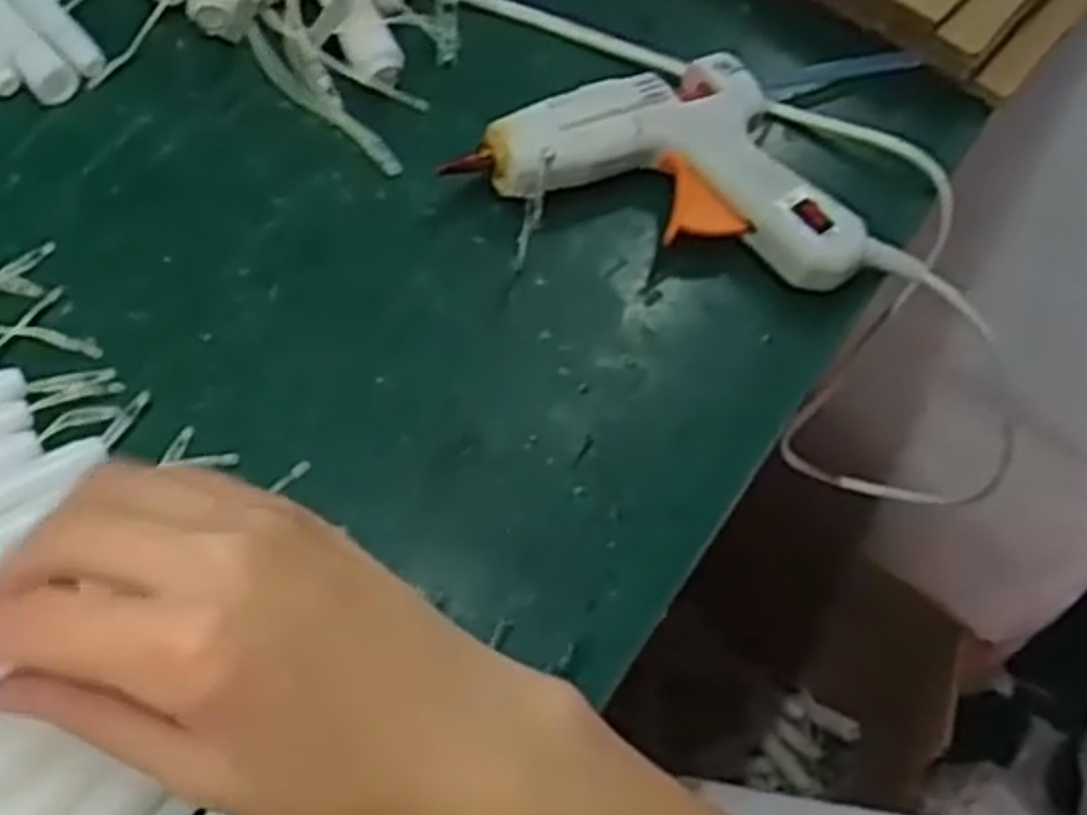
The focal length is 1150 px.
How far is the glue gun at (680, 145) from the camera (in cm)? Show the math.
Edge pixels: (438, 172), (852, 210)
True size ≈ 15.5 cm
Size in pixels = √((852 − 438)² + (210 − 172)²) = 416 px
Depth = focal length × true size / size in pixels = 1150 × 15.5 / 416 = 42.8 cm
